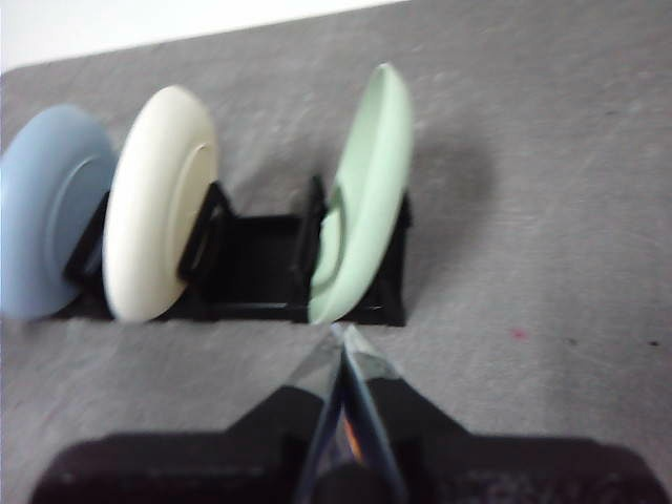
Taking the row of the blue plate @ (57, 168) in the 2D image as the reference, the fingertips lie below it.
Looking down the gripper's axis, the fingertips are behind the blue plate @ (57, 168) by 248 mm.
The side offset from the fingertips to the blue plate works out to 219 mm to the left.
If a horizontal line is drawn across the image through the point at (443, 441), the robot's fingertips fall above it.
